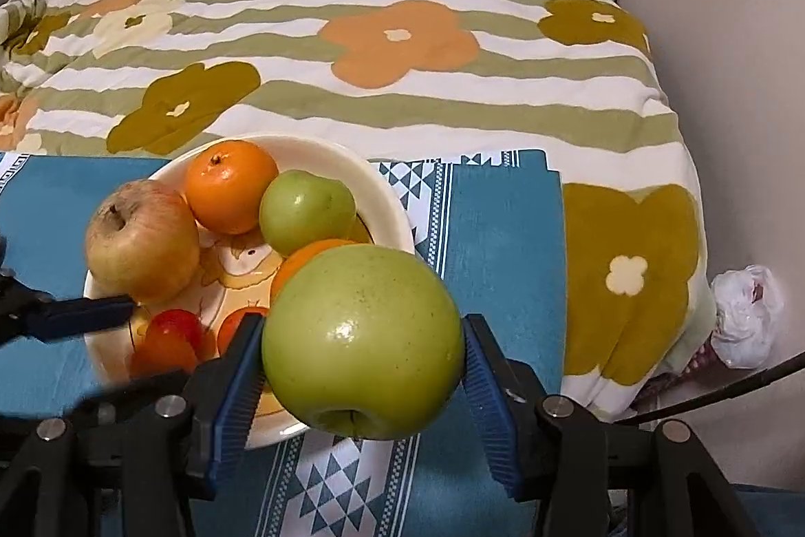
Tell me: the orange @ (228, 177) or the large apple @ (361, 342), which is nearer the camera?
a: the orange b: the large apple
b
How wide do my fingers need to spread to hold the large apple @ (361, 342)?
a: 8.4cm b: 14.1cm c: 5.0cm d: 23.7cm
c
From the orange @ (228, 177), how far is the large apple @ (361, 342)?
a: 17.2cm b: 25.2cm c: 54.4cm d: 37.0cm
a
